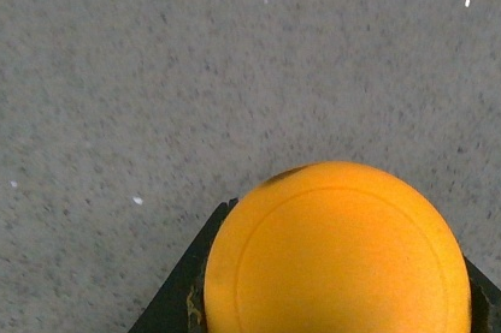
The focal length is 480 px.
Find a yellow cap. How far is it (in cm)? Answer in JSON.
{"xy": [337, 284], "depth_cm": 6.7}
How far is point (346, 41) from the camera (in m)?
0.274
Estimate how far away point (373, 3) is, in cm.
29.4
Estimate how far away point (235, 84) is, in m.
0.252
